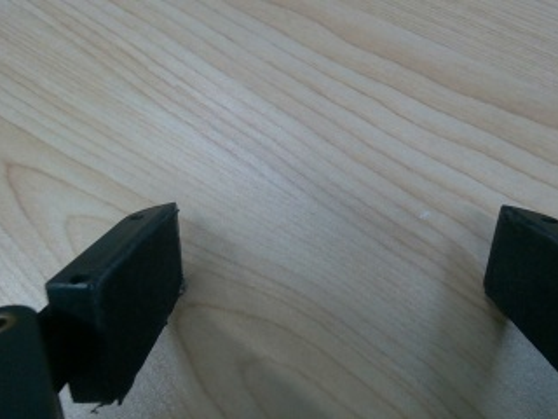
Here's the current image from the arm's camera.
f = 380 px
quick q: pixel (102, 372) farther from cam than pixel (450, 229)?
No.

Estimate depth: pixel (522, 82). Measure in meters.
About 0.13 m.

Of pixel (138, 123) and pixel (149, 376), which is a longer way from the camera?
Pixel (138, 123).

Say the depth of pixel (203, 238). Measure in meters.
About 0.11 m.

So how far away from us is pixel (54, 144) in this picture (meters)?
About 0.13 m.

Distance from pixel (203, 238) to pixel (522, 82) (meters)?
About 0.12 m.

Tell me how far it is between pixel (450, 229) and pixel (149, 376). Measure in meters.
About 0.09 m.

